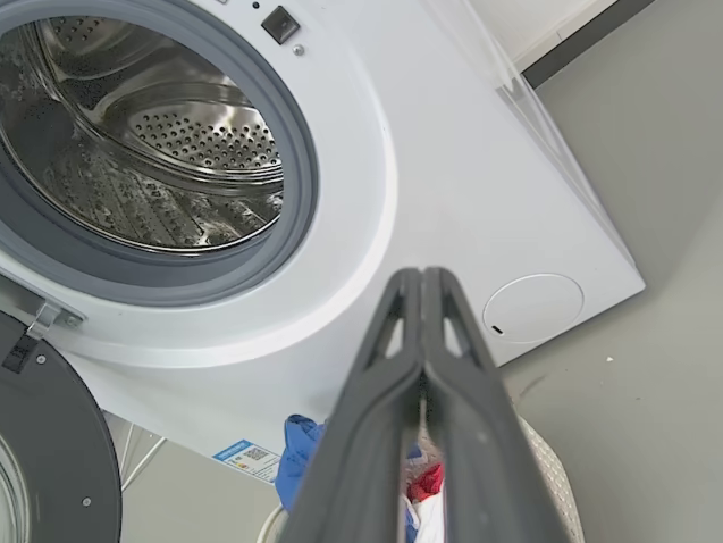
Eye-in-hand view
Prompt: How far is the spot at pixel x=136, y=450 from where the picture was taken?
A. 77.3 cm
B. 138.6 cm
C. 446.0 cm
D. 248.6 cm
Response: B

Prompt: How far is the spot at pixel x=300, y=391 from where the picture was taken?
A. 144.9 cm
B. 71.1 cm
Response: B

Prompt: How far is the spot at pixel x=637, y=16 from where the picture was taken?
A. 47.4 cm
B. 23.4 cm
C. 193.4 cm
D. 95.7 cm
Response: D

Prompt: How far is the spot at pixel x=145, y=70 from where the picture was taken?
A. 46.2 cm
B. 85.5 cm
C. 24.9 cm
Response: B

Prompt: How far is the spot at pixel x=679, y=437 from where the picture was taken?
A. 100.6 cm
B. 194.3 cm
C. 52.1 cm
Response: C

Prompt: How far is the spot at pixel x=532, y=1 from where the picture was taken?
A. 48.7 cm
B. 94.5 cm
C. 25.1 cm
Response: B

